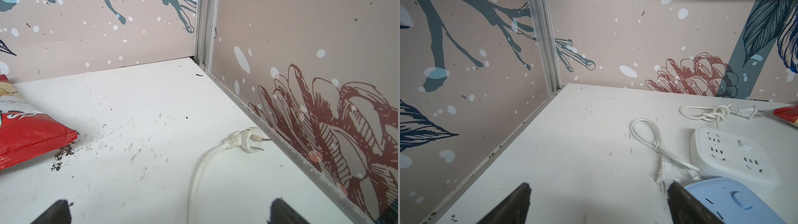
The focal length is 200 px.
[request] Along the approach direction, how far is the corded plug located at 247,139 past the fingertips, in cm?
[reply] 15.3 centimetres.
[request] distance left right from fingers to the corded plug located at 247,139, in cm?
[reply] Right: 10.7 centimetres.
